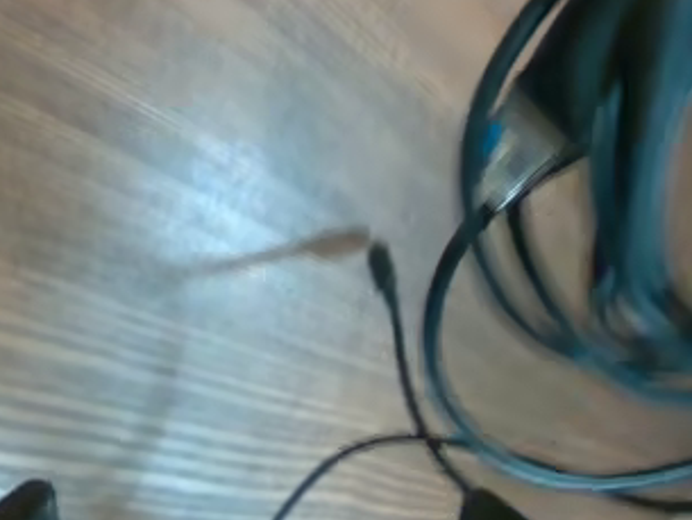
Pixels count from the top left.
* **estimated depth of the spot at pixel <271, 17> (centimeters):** 26
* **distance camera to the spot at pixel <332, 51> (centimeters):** 28
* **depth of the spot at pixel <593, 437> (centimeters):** 59
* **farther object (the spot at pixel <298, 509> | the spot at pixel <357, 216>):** spot at pixel <298, 509>
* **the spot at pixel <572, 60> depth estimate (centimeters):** 11
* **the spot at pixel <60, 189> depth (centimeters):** 23
